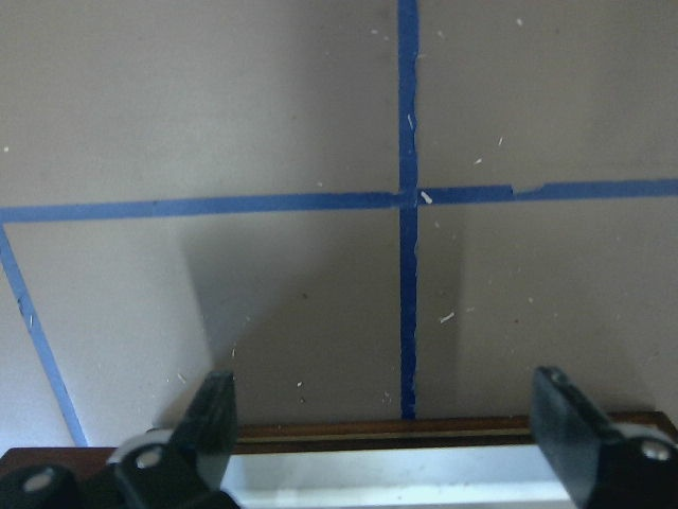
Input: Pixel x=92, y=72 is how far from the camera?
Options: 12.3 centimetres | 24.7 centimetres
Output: 24.7 centimetres
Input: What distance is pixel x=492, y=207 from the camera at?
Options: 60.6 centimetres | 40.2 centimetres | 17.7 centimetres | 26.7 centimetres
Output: 26.7 centimetres
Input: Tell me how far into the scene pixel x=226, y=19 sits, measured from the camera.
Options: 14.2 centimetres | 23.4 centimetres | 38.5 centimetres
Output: 23.4 centimetres
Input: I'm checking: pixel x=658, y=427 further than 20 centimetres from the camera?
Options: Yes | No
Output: Yes
